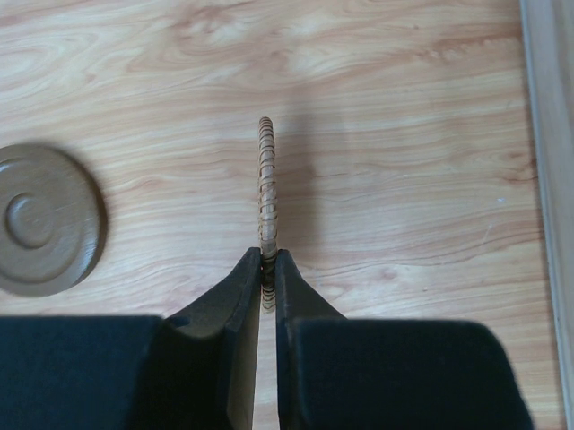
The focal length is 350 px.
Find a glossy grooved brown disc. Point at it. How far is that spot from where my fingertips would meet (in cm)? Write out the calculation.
Where the fingertips would meet: pixel (269, 258), depth ~ 14.9 cm
Glossy grooved brown disc: pixel (52, 215), depth ~ 24.5 cm
Forward = object depth - fingertip depth = 24.5 - 14.9 = 9.6 cm
Right of the fingertips ~ -15.8 cm
Down from the fingertips ~ -1.8 cm
Straight-line distance = sqrt(forward**2 + right**2 + down**2) = sqrt(9.6**2 + (-15.8)**2 + (-1.8)**2) = 18.6 cm
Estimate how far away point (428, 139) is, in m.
0.218
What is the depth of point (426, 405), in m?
0.029
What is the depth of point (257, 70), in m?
0.228
